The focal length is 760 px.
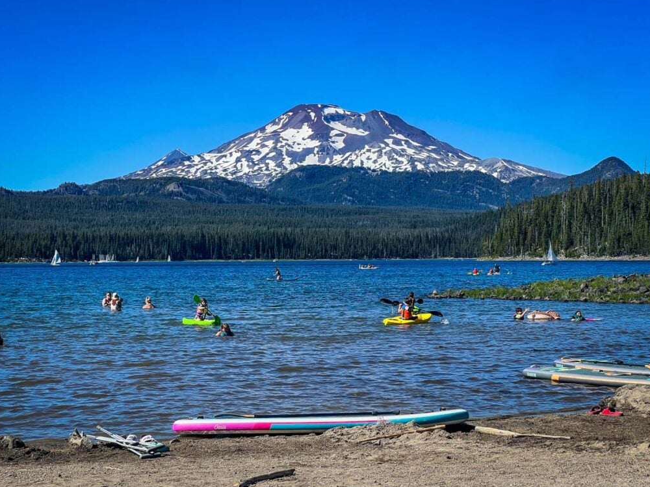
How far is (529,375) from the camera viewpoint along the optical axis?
74.3ft

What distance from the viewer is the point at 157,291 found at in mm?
77029

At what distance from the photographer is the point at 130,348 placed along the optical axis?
101 feet

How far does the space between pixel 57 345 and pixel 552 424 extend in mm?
22529

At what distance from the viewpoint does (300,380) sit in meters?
22.9

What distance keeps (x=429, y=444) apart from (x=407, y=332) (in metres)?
22.5

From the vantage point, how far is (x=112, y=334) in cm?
3667

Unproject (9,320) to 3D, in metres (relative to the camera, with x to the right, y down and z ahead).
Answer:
(-18.45, 4.51, 44.56)

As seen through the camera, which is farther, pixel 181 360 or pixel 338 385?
pixel 181 360

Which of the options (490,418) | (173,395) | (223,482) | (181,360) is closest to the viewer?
(223,482)

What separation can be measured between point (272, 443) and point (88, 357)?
15.0m

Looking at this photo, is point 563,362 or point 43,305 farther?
point 43,305

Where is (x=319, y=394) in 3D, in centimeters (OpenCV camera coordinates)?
(-15, 410, 2067)

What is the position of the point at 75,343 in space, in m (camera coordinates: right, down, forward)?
(-10.75, 4.32, 32.77)

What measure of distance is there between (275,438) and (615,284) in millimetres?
44849

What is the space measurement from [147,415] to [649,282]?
44.7m

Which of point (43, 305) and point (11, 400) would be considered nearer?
point (11, 400)

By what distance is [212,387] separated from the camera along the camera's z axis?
21740 millimetres

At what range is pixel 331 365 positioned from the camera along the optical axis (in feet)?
84.3

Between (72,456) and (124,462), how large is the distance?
1213 millimetres

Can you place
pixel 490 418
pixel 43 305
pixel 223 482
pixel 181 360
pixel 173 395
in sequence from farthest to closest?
pixel 43 305, pixel 181 360, pixel 173 395, pixel 490 418, pixel 223 482

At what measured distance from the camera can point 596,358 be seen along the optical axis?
26624 mm

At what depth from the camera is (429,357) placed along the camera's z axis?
27.5 m
